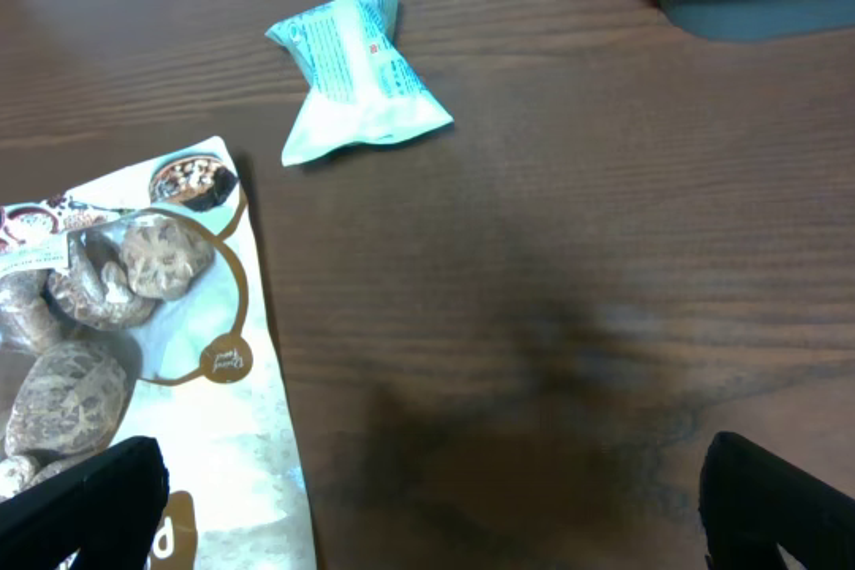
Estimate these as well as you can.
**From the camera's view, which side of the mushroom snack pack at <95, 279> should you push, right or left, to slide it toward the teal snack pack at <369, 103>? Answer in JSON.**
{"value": "left"}

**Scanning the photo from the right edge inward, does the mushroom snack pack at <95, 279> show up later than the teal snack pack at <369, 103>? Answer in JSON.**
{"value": "yes"}

